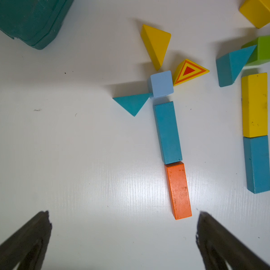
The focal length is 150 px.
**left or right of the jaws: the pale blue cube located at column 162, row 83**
right

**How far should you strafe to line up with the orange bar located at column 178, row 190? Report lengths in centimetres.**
right by 9.1 centimetres

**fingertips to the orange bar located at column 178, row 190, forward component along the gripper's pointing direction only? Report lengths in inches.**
about 4.7 inches

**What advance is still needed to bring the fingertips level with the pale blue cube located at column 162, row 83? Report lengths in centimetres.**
about 15.7 centimetres

